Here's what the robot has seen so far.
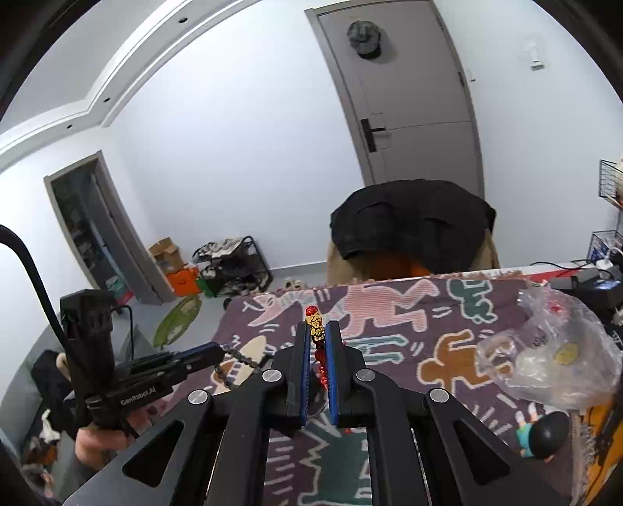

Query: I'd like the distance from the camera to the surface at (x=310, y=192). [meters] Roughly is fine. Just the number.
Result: 1.7
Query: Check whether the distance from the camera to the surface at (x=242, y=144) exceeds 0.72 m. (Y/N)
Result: Y.
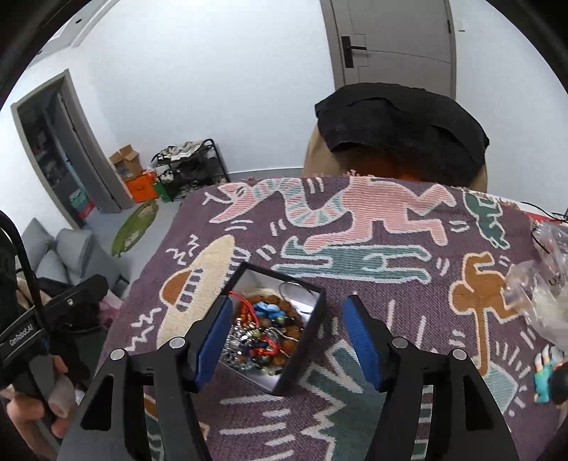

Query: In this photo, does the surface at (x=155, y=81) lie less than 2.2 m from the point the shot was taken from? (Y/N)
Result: Y.
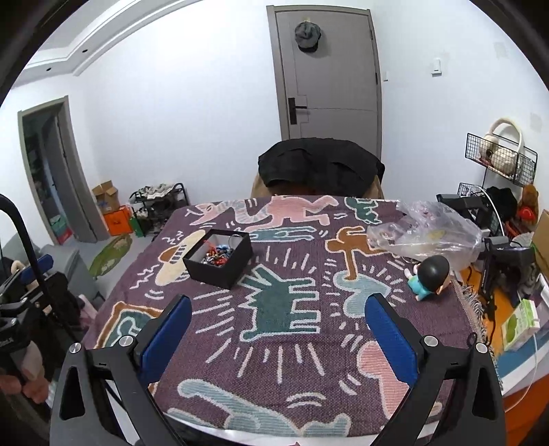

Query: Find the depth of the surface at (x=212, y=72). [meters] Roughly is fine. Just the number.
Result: 1.3
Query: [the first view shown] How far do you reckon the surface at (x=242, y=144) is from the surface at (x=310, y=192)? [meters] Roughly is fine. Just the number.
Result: 0.7
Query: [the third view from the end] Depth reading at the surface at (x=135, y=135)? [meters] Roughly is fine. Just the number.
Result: 1.6
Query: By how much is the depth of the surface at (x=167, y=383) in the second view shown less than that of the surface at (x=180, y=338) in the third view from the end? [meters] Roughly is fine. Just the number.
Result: 1.8
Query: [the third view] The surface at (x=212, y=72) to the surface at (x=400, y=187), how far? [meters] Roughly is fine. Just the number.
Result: 1.8
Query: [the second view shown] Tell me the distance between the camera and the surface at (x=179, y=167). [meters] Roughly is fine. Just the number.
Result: 1.7
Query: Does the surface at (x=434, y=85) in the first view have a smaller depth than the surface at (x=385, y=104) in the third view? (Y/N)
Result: Y.
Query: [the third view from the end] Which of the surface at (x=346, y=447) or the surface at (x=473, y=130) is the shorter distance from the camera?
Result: surface at (x=346, y=447)
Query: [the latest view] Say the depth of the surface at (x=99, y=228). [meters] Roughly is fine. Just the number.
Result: 2.1
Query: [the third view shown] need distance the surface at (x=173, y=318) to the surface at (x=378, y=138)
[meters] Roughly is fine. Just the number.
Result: 2.0
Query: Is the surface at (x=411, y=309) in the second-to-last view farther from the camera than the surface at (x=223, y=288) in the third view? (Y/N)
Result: N.
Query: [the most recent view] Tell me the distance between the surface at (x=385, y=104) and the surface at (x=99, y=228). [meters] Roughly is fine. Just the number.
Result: 3.5
